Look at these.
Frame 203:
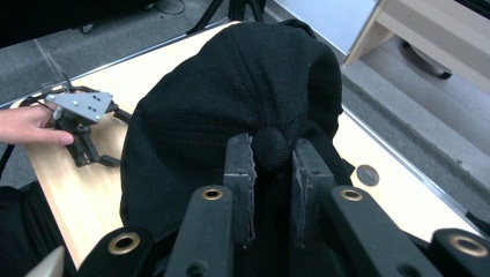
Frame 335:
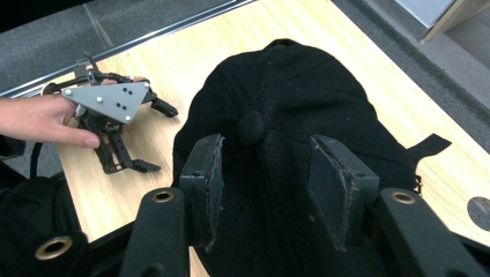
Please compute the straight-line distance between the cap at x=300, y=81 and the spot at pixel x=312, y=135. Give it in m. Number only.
0.037

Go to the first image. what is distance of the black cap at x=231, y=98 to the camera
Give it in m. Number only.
0.104

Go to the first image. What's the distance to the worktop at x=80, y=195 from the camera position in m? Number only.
0.430

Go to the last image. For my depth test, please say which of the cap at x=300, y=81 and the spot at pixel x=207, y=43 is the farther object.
spot at pixel x=207, y=43

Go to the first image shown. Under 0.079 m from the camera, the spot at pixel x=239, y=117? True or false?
false

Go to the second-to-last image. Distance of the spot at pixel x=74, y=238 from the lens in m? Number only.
0.394

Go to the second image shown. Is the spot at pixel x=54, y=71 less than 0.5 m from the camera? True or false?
false

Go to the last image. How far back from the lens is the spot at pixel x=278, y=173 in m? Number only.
0.113

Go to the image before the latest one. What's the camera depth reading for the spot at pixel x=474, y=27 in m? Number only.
1.058

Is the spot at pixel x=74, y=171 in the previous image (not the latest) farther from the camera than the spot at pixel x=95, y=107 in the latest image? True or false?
true

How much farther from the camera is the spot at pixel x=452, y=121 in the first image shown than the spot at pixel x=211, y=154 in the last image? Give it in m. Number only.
1.378

